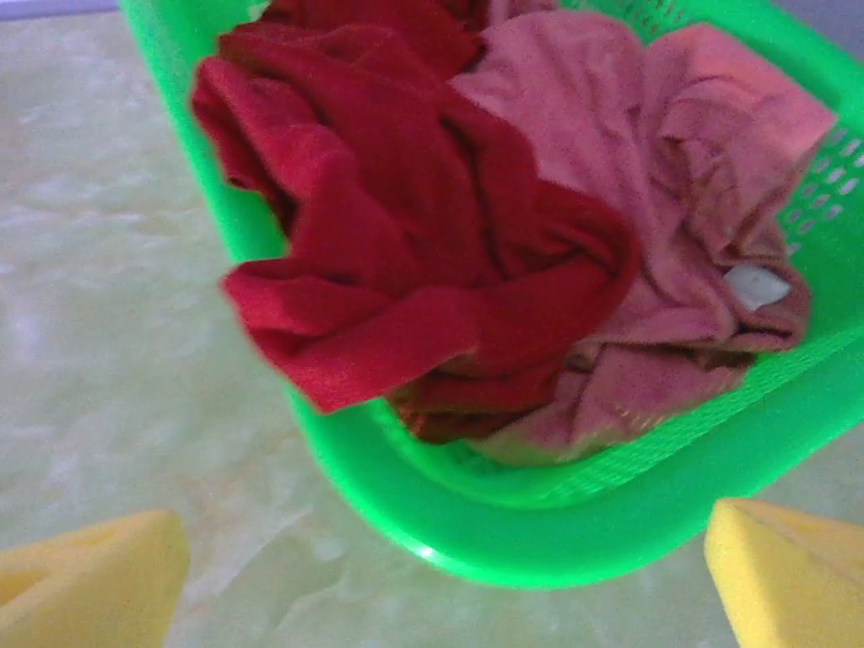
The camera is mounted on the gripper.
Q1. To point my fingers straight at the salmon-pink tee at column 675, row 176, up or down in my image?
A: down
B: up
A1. B

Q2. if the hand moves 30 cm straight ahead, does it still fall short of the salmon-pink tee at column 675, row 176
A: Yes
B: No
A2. B

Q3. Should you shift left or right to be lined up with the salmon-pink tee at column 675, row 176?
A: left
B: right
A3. B

